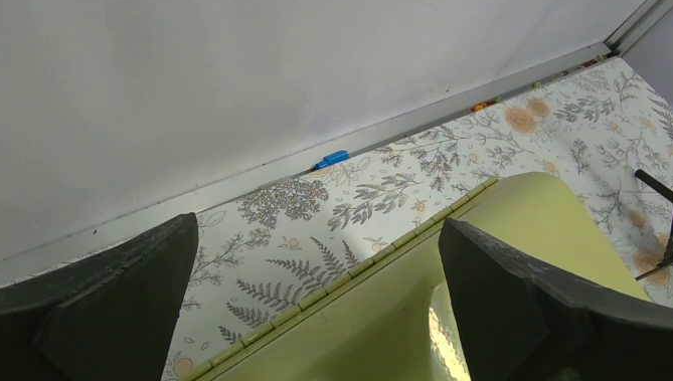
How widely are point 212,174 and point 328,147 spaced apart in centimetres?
11.9

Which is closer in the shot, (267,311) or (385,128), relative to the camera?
(267,311)

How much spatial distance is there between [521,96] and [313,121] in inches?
11.28

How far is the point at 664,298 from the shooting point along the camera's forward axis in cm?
42.9

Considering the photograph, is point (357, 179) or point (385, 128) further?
point (385, 128)

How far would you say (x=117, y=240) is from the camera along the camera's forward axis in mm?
345

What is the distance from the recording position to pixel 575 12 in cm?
50.3

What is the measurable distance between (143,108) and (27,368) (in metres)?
0.23

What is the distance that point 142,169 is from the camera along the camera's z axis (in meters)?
0.32

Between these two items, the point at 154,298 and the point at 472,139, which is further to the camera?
the point at 472,139

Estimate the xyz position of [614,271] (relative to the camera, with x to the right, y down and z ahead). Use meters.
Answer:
(0.115, 0.034, 0.182)

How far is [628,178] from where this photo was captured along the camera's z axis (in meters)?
0.50

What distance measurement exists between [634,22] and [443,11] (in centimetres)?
45.9

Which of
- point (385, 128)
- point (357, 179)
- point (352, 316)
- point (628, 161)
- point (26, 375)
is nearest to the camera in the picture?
point (26, 375)

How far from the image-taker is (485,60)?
48.1cm

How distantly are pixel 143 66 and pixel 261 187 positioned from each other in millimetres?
179

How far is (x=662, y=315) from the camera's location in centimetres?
7.1

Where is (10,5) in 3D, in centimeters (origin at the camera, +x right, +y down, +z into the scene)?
(-13.5, -7.6, 17.1)

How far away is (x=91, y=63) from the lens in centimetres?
21.6

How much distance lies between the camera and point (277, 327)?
144 mm

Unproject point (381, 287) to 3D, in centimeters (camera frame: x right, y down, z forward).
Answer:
(1.6, 3.4, 15.5)

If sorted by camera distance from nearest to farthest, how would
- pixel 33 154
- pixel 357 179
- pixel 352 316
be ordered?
pixel 352 316 → pixel 33 154 → pixel 357 179

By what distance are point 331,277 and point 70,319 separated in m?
0.29
